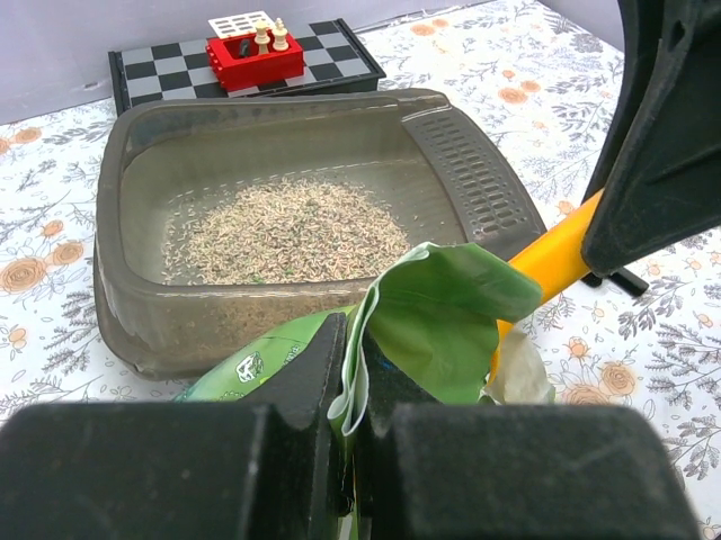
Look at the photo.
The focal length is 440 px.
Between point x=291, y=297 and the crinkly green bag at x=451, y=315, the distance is 14.5 centimetres.
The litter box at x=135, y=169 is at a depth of 40.3 centimetres.
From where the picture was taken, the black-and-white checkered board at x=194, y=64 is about 54.0 centimetres away.
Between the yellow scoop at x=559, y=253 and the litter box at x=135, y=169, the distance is 37.4 centimetres.
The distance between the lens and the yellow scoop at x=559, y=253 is 16.9 centimetres.
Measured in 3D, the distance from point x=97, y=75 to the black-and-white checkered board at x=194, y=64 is 13.6 centimetres.
